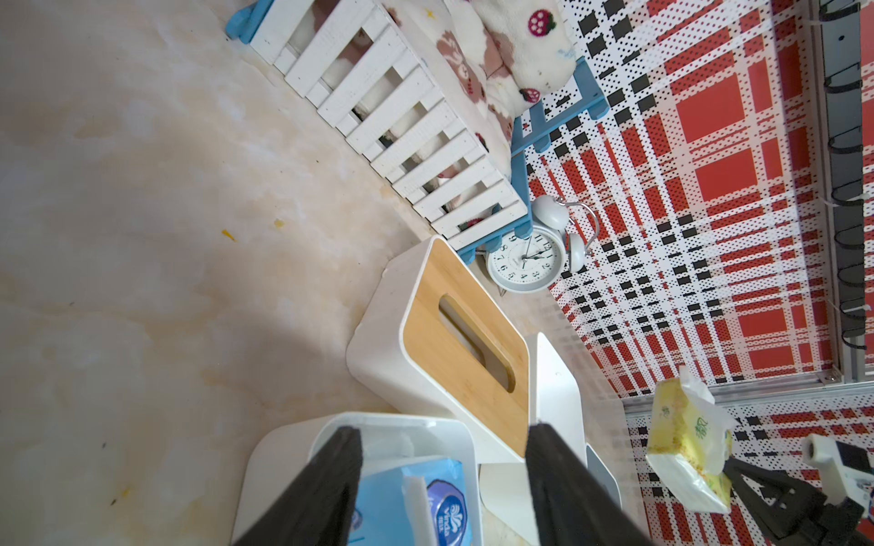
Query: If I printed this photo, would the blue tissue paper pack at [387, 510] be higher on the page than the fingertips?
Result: no
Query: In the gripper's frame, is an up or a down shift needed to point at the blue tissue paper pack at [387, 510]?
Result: down
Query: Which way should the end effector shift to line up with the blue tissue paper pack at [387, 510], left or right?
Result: left
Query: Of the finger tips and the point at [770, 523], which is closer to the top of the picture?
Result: the finger tips
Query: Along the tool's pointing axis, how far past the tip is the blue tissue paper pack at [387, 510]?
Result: 18 mm
